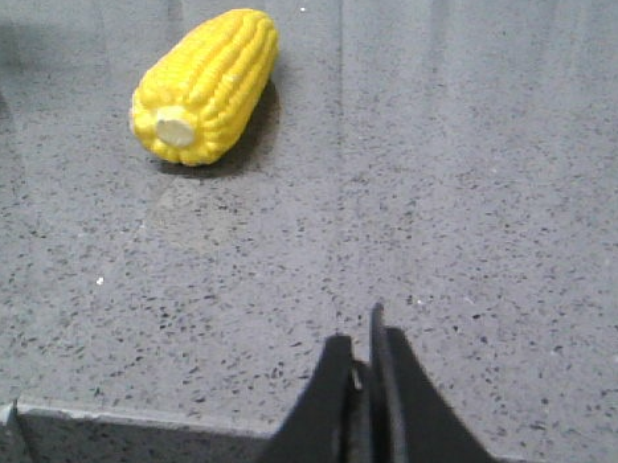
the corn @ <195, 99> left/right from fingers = left by 0.074 meters
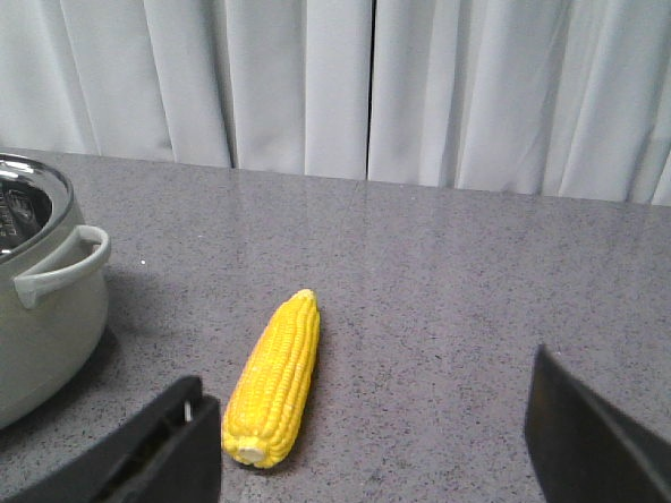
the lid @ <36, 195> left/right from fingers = left by 0.266 meters
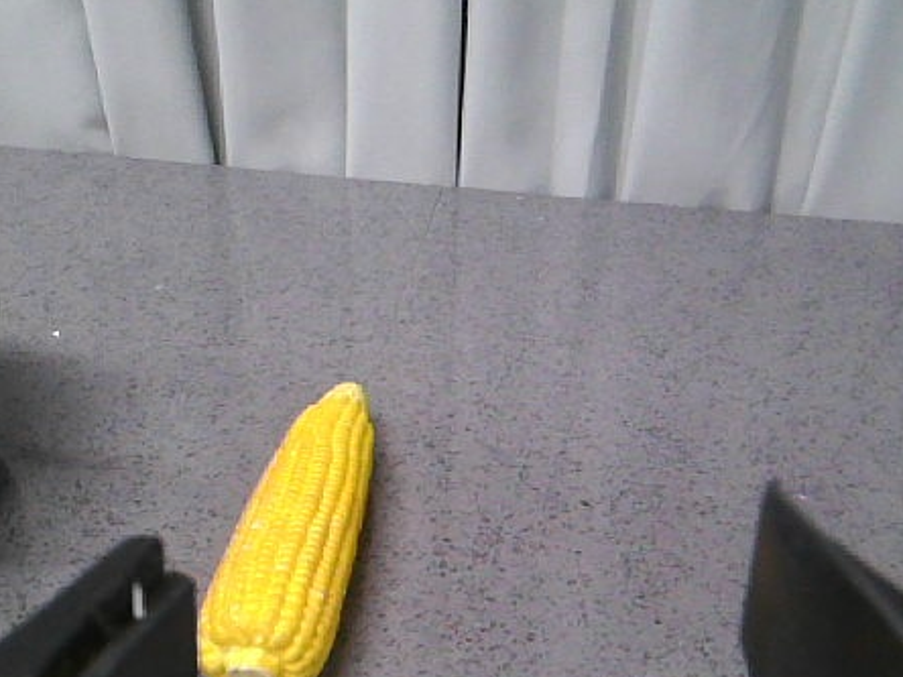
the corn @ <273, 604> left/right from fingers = left by 0.067 meters
